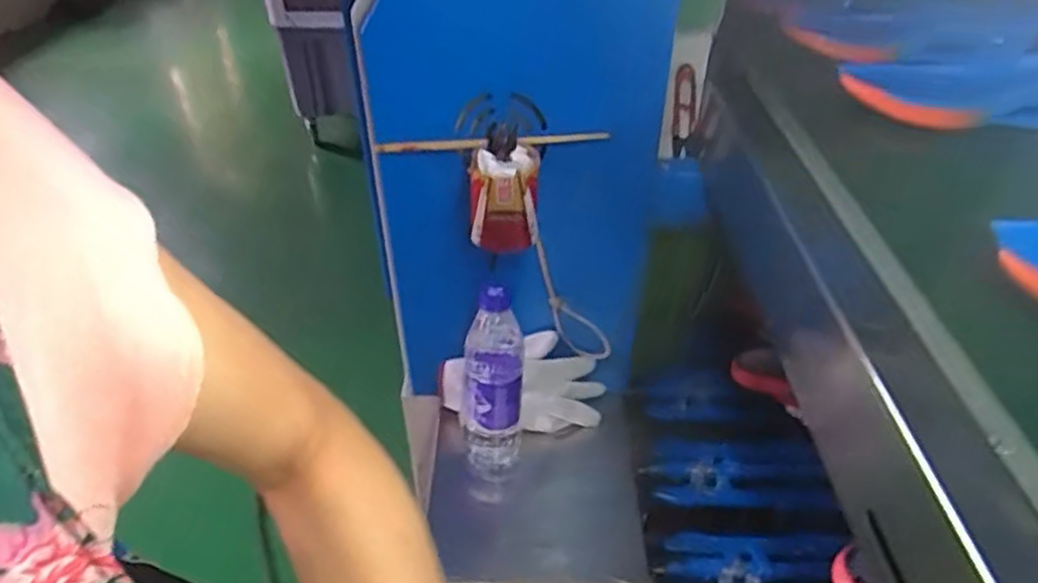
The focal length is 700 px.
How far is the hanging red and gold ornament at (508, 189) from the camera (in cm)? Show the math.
Opposite edges: (502, 123), (502, 254)
True span ≈ 12.9 cm
Span in pixels = 254 - 123 = 131 px
Depth = focal length × true span / span in pixels = 700 × 12.9 / 131 = 68.9 cm
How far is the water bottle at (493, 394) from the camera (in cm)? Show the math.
Opposite edges: (496, 285), (485, 478)
True span ≈ 21.4 cm
Span in pixels = √((496 - 485)² + (478 - 285)²) = 193 px
Depth = focal length × true span / span in pixels = 700 × 21.4 / 193 = 77.6 cm
